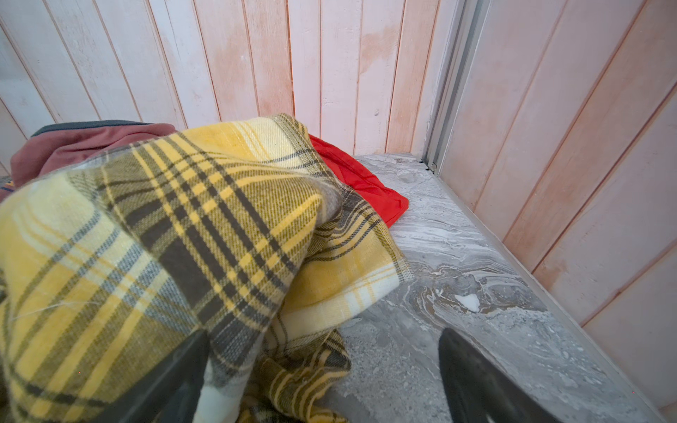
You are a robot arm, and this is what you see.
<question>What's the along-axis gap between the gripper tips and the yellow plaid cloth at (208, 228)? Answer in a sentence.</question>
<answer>That'd be 1.8 centimeters.</answer>
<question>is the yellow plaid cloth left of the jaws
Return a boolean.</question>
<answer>True</answer>
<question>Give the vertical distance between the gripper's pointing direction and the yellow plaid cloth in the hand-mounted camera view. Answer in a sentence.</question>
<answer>Offset is 3.9 centimeters up.</answer>
